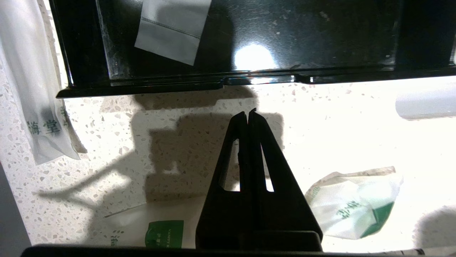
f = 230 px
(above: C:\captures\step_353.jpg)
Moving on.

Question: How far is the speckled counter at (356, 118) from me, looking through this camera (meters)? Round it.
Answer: 0.18 m or so.

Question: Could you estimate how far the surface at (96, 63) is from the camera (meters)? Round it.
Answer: The surface at (96, 63) sits about 0.15 m away.

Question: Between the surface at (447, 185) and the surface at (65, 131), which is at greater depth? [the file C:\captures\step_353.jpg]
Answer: Probably the surface at (447, 185).

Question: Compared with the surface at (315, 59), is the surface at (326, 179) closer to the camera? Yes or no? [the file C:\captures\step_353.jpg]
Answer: No.

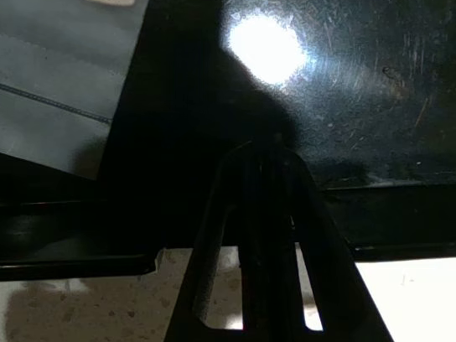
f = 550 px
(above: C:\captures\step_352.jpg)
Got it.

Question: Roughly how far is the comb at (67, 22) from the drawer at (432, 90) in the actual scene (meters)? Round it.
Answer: I get 0.11 m.

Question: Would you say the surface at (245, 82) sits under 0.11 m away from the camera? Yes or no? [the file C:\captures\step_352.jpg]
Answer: No.

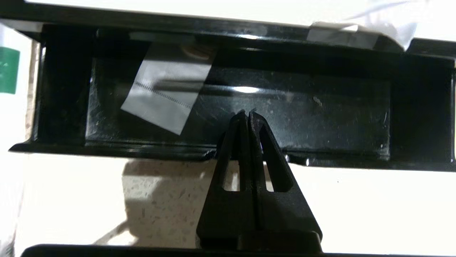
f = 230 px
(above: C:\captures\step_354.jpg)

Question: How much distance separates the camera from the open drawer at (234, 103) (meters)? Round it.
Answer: It's about 0.15 m away.

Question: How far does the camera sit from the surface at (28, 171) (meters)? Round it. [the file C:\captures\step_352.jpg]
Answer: Looks like 0.16 m.

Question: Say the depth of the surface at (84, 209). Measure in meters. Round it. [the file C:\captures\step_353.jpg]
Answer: 0.19 m from the camera.

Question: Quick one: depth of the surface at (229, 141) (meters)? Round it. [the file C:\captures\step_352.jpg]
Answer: It's roughly 0.17 m from the lens.

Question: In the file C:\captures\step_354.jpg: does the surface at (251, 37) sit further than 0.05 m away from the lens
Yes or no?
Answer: Yes.

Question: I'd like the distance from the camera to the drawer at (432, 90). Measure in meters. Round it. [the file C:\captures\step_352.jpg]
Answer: About 0.17 m from the camera.

